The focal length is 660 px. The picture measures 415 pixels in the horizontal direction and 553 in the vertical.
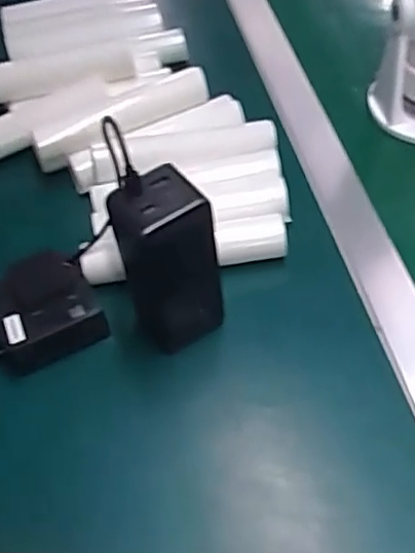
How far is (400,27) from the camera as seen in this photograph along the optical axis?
572mm

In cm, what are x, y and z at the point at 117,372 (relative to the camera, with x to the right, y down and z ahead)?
(-6.8, 7.3, 49.2)

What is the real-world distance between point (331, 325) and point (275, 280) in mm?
65

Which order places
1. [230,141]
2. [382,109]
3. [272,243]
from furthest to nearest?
1. [382,109]
2. [230,141]
3. [272,243]

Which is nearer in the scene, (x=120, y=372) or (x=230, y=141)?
(x=120, y=372)

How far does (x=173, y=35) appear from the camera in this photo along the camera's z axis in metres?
0.718

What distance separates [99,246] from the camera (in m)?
0.523

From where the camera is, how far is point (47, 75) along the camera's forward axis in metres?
0.668

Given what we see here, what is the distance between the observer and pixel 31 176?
635 millimetres

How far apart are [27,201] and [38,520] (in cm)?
30.5

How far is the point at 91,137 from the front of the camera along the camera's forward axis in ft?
1.899

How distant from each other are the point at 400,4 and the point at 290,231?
0.206 m

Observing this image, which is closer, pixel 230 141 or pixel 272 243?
pixel 272 243

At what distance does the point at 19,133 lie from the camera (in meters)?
0.623

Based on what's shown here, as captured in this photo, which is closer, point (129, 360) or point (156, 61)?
point (129, 360)

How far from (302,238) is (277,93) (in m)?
0.613

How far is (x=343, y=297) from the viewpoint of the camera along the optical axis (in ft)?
1.631

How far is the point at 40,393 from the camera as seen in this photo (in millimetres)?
490

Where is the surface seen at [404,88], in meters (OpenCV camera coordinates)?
(0.178, -0.169, 0.617)

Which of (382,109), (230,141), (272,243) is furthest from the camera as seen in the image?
(382,109)

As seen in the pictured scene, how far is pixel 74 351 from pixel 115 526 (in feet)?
0.452

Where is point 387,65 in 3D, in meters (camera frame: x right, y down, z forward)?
(0.164, -0.191, 0.621)

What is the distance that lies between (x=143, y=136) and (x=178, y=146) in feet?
0.116
